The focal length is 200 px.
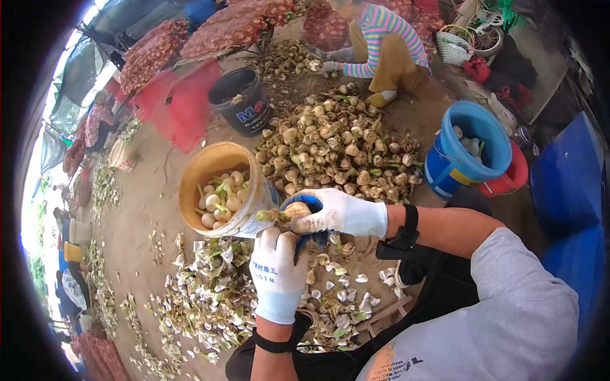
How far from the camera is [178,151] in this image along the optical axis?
118.3cm

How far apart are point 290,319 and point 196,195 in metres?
0.633

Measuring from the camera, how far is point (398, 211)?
0.918 feet

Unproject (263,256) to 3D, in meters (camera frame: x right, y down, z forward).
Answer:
(-0.079, 0.087, 0.262)

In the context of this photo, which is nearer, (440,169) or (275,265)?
(275,265)

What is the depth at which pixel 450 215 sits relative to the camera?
0.259m

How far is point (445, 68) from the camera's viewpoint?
3.694 feet

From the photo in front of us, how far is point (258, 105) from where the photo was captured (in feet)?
2.974

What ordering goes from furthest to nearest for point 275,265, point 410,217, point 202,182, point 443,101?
point 443,101 > point 202,182 > point 410,217 > point 275,265

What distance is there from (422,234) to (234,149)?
698 mm

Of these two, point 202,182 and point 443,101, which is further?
point 443,101

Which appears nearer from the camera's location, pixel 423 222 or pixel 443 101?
pixel 423 222

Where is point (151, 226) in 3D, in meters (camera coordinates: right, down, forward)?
(-1.229, 0.230, 1.037)

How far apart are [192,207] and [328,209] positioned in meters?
0.587

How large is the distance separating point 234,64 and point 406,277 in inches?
87.38

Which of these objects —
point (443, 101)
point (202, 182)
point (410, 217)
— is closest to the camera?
point (410, 217)

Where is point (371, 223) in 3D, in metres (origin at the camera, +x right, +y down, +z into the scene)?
(0.079, 0.042, 0.286)

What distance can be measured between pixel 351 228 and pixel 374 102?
951 mm

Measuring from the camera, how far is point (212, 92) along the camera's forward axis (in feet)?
2.733

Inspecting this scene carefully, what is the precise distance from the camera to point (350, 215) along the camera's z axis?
0.284m

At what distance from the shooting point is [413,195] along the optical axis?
2.802ft

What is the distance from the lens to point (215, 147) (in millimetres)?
641

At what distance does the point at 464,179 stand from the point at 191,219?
3.324 feet
